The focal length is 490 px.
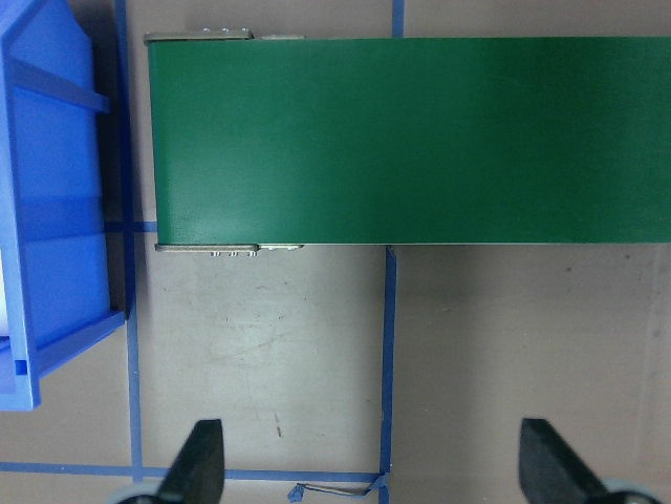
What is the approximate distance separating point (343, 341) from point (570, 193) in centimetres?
22.9

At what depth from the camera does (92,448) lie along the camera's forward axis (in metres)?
0.47

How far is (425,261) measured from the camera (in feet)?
1.45

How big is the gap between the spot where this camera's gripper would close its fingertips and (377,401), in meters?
0.31

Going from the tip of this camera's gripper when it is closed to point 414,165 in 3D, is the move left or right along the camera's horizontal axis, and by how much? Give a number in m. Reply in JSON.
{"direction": "right", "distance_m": 0.045}

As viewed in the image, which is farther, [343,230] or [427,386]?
[427,386]

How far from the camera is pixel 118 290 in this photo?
450mm

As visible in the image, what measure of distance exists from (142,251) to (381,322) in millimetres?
229

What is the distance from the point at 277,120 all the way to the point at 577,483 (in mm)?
309

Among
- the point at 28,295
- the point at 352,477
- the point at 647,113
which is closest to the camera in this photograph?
the point at 28,295

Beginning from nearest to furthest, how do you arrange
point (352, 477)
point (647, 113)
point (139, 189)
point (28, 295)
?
point (28, 295) < point (647, 113) < point (139, 189) < point (352, 477)

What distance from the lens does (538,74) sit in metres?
0.35

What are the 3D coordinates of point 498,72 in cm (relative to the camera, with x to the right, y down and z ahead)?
(11.7, -13.2, 35.4)

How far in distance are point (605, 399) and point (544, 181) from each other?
0.23 metres

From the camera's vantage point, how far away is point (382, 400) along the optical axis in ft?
1.50

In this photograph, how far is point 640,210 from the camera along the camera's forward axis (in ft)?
1.19

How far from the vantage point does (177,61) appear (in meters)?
0.36

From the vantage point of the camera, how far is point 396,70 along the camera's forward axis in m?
0.35

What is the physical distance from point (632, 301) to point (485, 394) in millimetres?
158

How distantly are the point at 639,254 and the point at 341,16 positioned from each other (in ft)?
1.11

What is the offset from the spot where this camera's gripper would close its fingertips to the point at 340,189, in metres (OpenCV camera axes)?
(-0.011, -0.106, 0.206)

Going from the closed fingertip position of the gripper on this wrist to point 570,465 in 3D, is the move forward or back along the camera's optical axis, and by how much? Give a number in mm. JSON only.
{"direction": "back", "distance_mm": 44}

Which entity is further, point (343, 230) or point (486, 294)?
point (486, 294)

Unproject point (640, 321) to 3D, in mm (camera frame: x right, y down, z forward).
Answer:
(277, 62, 445)

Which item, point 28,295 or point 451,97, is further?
point 451,97

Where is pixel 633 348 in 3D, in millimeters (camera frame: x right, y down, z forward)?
(273, 87, 448)

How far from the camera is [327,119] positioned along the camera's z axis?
36.1cm
